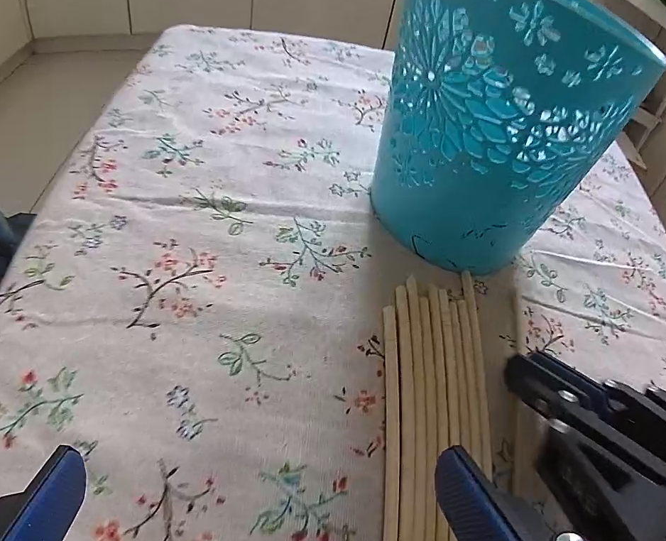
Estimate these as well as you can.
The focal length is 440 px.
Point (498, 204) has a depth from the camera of 199 mm.
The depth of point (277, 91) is 323 mm.
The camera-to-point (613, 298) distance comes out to 270 mm.
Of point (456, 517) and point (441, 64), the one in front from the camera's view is point (456, 517).
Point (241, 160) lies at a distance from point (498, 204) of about 155 mm.
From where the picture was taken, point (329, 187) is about 266 mm away.
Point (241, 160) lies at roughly 264 mm from the camera.
